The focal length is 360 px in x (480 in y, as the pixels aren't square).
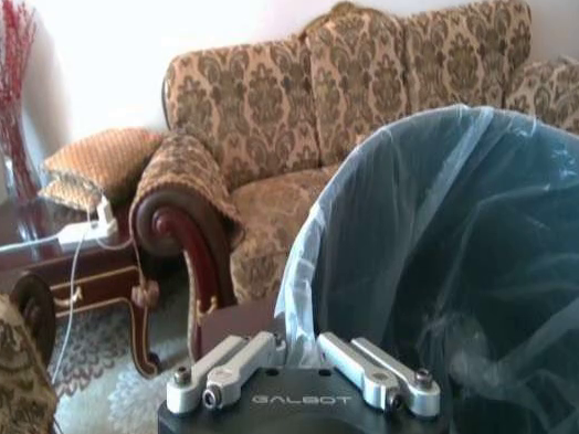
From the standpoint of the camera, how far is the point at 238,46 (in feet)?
5.831

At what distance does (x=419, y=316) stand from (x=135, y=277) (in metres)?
1.292

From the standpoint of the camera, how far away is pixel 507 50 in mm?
2028

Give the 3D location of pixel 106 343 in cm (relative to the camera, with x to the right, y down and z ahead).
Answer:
(-89.1, 46.2, 170.3)

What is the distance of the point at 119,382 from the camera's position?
151.3 centimetres

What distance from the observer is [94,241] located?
4.392 ft

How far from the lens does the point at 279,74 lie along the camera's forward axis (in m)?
1.823

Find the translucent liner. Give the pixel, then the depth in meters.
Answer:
(466, 272), 0.311 meters

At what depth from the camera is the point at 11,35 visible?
169.4cm

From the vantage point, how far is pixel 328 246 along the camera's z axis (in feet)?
0.834

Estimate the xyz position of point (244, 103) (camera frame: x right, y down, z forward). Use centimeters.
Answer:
(-23.0, -43.1, 179.4)

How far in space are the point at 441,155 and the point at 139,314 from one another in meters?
1.400

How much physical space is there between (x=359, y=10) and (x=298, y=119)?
60.3 centimetres

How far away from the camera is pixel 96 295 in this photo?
1.377m

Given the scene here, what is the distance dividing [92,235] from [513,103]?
2172mm

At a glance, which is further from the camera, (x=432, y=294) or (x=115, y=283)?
(x=115, y=283)

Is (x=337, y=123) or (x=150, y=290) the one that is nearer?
(x=150, y=290)

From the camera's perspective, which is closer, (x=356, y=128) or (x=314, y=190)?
(x=314, y=190)
